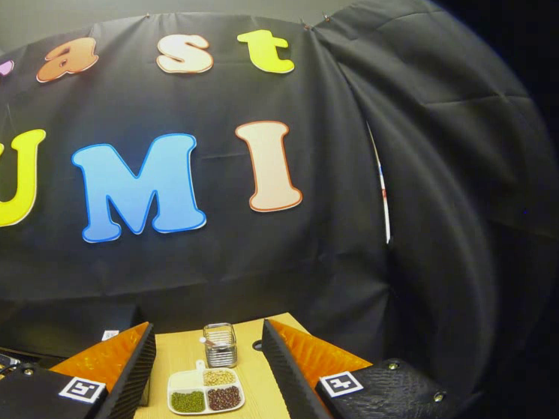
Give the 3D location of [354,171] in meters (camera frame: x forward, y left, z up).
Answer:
(0.718, -0.240, 0.133)

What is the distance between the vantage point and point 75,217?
0.44m

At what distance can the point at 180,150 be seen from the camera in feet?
1.82

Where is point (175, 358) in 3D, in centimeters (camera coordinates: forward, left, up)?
(45.9, 23.1, -43.6)

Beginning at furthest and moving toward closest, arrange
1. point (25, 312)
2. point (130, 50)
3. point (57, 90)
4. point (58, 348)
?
point (130, 50)
point (57, 90)
point (25, 312)
point (58, 348)

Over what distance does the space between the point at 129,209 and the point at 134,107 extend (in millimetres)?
317

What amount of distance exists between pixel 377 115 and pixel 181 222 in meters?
0.69

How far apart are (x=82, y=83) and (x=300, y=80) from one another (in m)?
0.68

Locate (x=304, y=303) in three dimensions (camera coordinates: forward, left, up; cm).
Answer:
(74.2, -10.0, -34.7)

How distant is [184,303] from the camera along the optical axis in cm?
57.6

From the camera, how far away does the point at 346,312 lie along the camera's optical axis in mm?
725

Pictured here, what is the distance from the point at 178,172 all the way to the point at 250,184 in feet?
0.64

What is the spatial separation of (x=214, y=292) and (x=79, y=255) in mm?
392

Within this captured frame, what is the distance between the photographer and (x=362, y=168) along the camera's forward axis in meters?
0.72

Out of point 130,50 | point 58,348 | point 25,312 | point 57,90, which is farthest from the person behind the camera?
point 130,50

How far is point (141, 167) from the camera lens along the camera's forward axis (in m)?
0.51

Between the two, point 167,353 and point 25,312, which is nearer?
point 25,312

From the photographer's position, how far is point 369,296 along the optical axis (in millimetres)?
725

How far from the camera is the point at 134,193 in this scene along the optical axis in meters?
0.50

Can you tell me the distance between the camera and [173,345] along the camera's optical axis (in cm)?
51.8

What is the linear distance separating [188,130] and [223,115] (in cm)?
11.1

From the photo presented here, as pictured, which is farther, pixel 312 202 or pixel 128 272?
pixel 312 202

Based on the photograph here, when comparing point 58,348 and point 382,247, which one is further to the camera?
point 382,247
